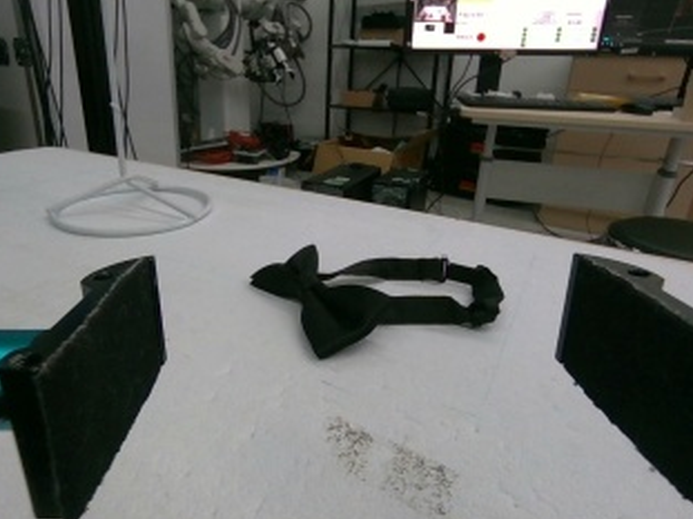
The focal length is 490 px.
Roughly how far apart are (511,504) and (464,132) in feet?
9.433

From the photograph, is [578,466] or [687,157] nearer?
[578,466]

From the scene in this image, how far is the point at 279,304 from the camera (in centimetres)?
28.0

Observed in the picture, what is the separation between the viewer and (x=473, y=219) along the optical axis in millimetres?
1971

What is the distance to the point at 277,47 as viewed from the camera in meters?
3.109

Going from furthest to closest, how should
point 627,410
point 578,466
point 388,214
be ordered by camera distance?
1. point 388,214
2. point 578,466
3. point 627,410

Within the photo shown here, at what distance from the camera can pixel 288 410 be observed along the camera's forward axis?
0.198 meters

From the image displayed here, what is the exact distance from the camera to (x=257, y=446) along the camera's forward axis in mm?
179

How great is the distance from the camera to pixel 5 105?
2059 millimetres

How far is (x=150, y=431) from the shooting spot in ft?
0.595

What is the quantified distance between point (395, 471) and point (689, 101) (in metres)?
1.528

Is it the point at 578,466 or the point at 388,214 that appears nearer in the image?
the point at 578,466

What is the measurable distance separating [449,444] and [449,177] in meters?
2.918

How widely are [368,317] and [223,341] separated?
2.91 inches

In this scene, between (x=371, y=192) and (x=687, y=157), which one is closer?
(x=371, y=192)

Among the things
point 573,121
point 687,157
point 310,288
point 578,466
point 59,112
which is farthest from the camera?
point 687,157

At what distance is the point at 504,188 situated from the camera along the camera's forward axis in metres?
1.900

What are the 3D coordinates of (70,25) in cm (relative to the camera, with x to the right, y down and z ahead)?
(-80.9, -68.7, 135.5)

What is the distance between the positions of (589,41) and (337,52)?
215.6 centimetres

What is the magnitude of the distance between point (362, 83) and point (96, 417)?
3645 millimetres

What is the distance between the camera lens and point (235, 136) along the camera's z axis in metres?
3.070

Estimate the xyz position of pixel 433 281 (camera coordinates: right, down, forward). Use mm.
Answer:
(56, 14, 319)

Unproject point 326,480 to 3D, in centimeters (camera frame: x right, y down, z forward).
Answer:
(-0.7, 7.7, 16.7)
